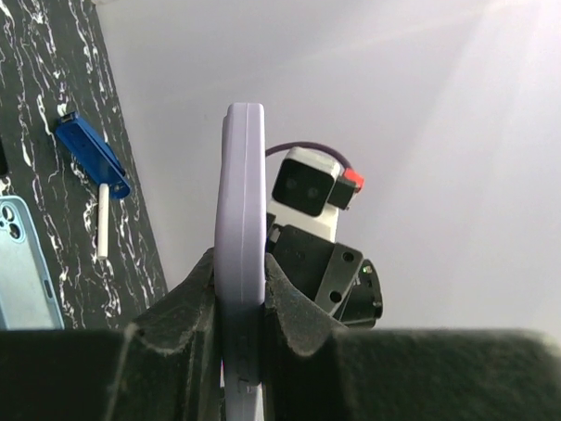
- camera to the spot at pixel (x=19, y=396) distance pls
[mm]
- 29 millimetres from the camera.
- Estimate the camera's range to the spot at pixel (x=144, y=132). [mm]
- Looks like 802 millimetres.
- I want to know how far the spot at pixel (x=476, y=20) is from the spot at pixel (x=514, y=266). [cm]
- Approximately 47.3 centimetres.
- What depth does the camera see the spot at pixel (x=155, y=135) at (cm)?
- Approximately 80.3 centimetres.
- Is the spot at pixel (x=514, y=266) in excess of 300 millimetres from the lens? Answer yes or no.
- yes
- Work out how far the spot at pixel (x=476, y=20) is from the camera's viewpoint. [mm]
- Around 793 millimetres.
